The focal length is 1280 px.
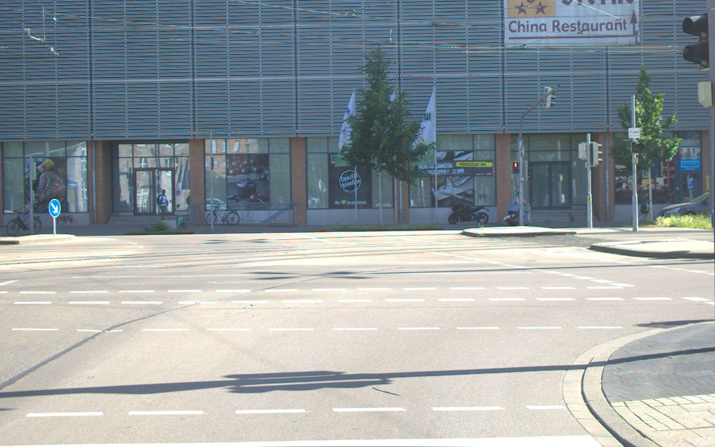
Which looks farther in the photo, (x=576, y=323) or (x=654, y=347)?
(x=576, y=323)

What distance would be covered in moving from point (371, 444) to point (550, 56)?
59715mm

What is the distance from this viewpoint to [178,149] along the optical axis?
69390 mm

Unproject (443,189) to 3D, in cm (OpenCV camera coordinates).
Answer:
(463, -153, 6672)

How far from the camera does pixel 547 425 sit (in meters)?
8.64

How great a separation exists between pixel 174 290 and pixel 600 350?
7.96m

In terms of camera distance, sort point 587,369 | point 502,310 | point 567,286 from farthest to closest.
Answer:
point 567,286 → point 502,310 → point 587,369

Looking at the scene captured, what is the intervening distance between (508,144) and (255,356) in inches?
2194

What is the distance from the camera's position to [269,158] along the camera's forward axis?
220 ft

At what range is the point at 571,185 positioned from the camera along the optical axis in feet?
225

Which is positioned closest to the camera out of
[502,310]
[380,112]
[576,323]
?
[576,323]

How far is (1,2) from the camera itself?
66985 mm

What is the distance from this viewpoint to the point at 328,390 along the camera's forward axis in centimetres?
997

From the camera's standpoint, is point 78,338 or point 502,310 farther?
point 502,310

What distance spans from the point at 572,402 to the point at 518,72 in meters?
57.5

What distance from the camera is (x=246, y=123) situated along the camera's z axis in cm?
6641

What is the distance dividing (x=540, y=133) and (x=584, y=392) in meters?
59.4

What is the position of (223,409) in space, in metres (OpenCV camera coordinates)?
(-0.93, 1.35, 9.06)

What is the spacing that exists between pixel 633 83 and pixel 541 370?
56474 millimetres

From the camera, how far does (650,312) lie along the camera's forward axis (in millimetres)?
16197

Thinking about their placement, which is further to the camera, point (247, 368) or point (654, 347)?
point (654, 347)

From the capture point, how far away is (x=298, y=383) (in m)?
10.4

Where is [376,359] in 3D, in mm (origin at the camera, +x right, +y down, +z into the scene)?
(194, 1285, 11729)
